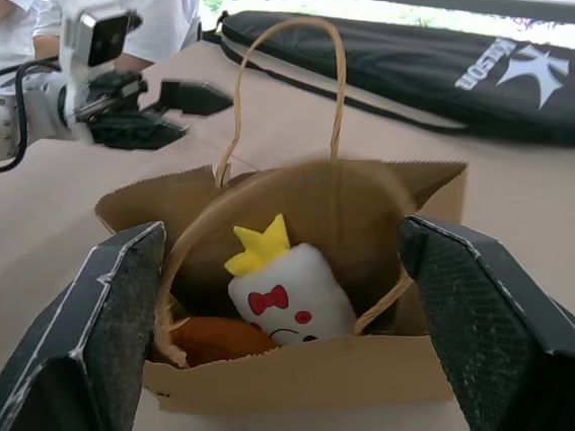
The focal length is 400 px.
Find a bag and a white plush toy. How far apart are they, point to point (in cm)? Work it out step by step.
Bag: pixel (342, 193), depth ≈ 22.1 cm
White plush toy: pixel (285, 291), depth ≈ 23.5 cm
Gap across the image ≈ 6.5 cm
Depth gap = 23.5 - 22.1 = 1.4 cm
Total distance = sqrt(gap across the image^2 + depth gap^2) = sqrt(6.5^2 + 1.4^2) = 6.6 cm
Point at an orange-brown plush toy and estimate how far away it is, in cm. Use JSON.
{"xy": [208, 340], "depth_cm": 24.7}
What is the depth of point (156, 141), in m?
0.308
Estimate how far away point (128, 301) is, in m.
0.076
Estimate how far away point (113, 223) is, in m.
0.252
